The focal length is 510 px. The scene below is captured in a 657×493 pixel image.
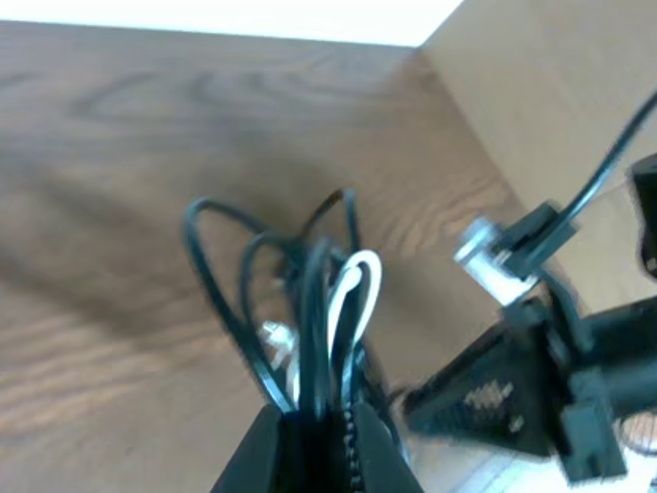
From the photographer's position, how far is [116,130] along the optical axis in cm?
46.6

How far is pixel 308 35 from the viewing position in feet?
2.424

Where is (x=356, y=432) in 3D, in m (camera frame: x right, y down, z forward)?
(0.004, 0.029, 0.080)

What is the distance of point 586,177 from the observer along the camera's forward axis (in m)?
0.840

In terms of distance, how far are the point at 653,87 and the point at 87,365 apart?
810mm

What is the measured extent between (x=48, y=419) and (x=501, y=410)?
0.923 ft

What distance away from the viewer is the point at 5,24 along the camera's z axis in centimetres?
44.7

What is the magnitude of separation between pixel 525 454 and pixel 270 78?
52.7 centimetres

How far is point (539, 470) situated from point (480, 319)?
7.46 inches

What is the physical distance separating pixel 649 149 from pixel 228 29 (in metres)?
0.629

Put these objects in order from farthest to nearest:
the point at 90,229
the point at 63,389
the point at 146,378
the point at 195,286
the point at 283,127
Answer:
the point at 283,127, the point at 195,286, the point at 90,229, the point at 146,378, the point at 63,389

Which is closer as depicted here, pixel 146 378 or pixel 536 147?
pixel 146 378

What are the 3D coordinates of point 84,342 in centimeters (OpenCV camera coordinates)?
(-17.5, 6.9, 36.3)

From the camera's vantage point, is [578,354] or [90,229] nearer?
[578,354]

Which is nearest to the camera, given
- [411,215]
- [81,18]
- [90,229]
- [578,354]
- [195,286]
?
[578,354]

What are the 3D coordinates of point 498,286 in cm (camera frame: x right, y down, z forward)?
(8.7, 2.1, 26.4)

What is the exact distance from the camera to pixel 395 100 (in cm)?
82.0

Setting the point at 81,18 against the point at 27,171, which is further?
the point at 81,18

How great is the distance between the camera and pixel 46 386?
0.335 m

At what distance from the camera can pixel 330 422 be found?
0.293 ft

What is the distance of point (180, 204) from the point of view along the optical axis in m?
0.472

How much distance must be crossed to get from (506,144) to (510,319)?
69.1 centimetres

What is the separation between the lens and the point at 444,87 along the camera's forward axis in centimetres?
95.9
